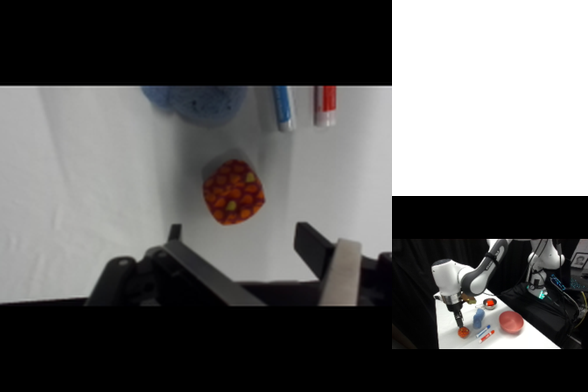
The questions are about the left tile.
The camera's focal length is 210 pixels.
> Tell me how wide the mottled ball seen at (233, 191) is.
[a] 0.060 m
[b] 0.103 m
a
